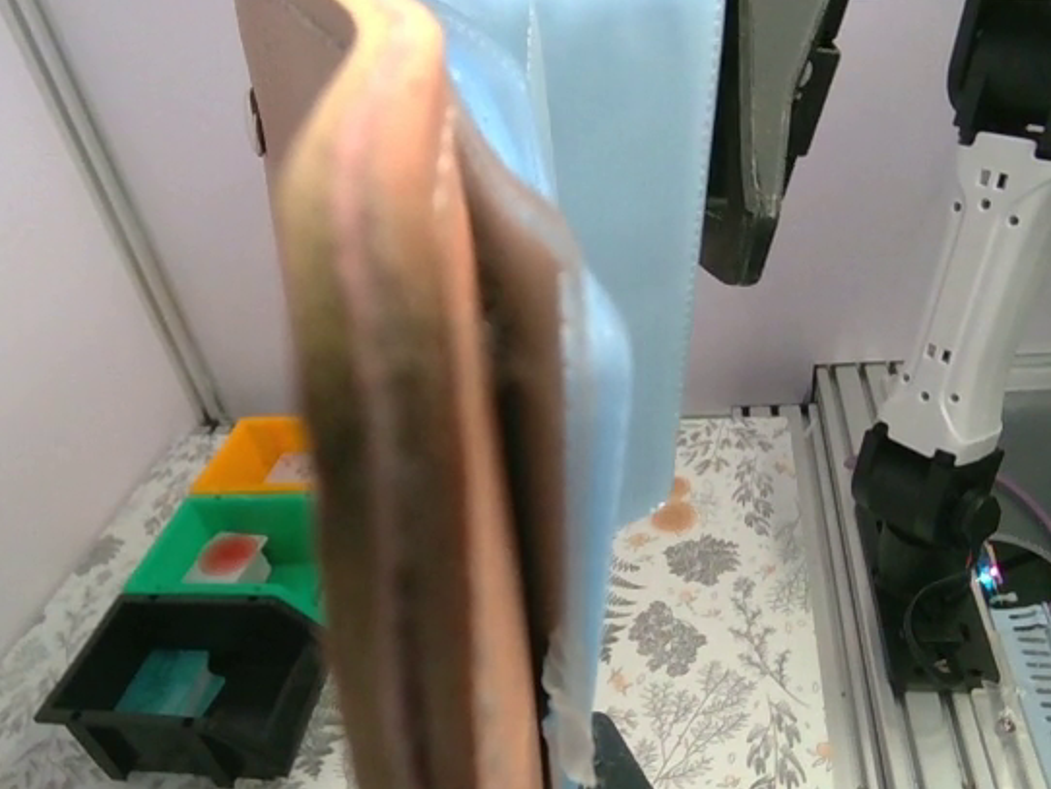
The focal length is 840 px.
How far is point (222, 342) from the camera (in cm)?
100.0
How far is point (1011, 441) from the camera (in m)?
0.757
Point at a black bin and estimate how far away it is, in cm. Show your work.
Location: (225, 735)
Edges: (58, 686), (319, 694)
Apparent span = √((319 - 58)² + (694 - 686)²) = 261 px
Actual span ≈ 18.8 cm
Depth = focal length · actual span / apparent span = 840 · 18.8 / 261 = 60.5 cm
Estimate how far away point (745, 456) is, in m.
0.810
